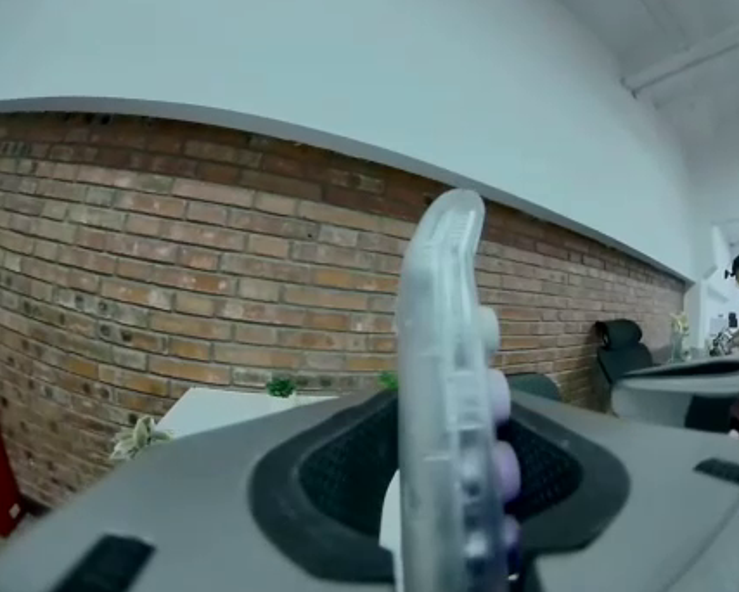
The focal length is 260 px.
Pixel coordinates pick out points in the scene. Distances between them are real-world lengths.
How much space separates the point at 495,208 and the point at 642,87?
1876 millimetres

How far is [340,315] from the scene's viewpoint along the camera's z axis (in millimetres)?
738

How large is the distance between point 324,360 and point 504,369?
2.128 feet

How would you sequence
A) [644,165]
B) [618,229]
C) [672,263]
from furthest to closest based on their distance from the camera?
[672,263]
[644,165]
[618,229]

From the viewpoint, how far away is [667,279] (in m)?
1.351

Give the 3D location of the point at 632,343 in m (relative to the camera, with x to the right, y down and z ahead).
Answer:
(1.328, 0.299, 0.928)

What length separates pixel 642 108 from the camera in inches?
39.63

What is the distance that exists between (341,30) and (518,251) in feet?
3.148

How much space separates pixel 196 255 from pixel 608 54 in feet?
8.652

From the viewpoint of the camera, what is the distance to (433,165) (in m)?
0.632

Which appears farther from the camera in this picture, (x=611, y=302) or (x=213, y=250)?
(x=611, y=302)

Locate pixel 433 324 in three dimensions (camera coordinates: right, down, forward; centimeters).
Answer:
(2.0, 0.9, 8.2)

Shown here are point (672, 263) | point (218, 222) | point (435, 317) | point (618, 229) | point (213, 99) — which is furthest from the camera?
point (672, 263)

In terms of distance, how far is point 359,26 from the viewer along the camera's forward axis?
54.3cm

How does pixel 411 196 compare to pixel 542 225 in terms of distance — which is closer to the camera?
pixel 411 196

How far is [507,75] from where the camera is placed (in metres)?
0.674

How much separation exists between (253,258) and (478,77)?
2.987ft

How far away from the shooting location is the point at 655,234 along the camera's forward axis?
102.0 cm

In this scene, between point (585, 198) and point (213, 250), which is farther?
point (585, 198)

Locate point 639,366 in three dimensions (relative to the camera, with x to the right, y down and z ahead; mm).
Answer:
(1309, 409, 867)

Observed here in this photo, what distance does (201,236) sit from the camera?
642 mm

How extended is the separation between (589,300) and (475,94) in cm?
110.2

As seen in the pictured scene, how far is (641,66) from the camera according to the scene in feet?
2.825
